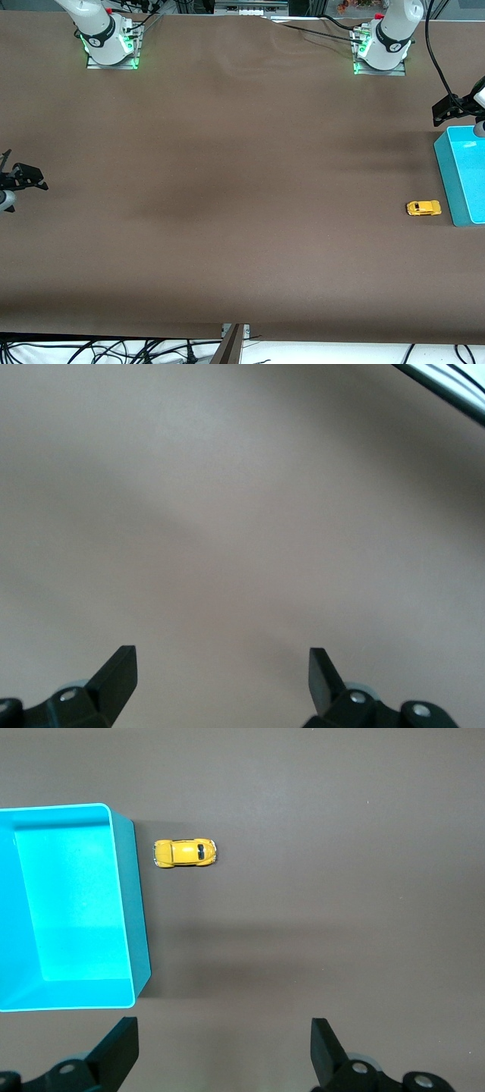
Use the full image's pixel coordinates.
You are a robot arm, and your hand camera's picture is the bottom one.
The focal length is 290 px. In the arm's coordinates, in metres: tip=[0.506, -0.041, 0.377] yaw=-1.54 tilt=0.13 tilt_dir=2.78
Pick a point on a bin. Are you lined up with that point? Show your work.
Bin: pixel (137, 917)
Where the gripper would land: (250, 902)
Gap right in the picture ≈ -0.192 m
Gap up in the picture ≈ -0.015 m
Picture right, in the arm's axes = (cos(yaw), sin(yaw)) = (cos(-1.54), sin(-1.54)) = (0.031, -1.000)
Picture up, in the arm's axes = (-sin(yaw), cos(yaw)) = (1.000, 0.031)
Move = gap right × picture right + gap up × picture up = -0.192 × (0.031, -1.000) + (-0.015) × (1.000, 0.031) = (-0.021, 0.192) m
Goal = tip + move = (0.506, -0.041) + (-0.021, 0.192) = (0.485, 0.151) m
Distance to move = √((-0.021)² + 0.192²) = 0.193 m
Lined up (within 0.02 m)? 0.193 ≥ 0.02, so no
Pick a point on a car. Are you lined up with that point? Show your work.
Car: pixel (185, 852)
Where the gripper would land: (250, 902)
Gap right in the picture ≈ -0.108 m
Gap up in the picture ≈ 0.092 m
Picture right, in the arm's axes = (cos(yaw), sin(yaw)) = (cos(-1.54), sin(-1.54)) = (0.031, -1.000)
Picture up, in the arm's axes = (-sin(yaw), cos(yaw)) = (1.000, 0.031)
Move = gap right × picture right + gap up × picture up = -0.108 × (0.031, -1.000) + 0.092 × (1.000, 0.031) = (0.089, 0.111) m
Goal = tip + move = (0.506, -0.041) + (0.089, 0.111) = (0.595, 0.070) m
Distance to move = √(0.089² + 0.111²) = 0.142 m
Lined up (within 0.02 m)? 0.142 ≥ 0.02, so no
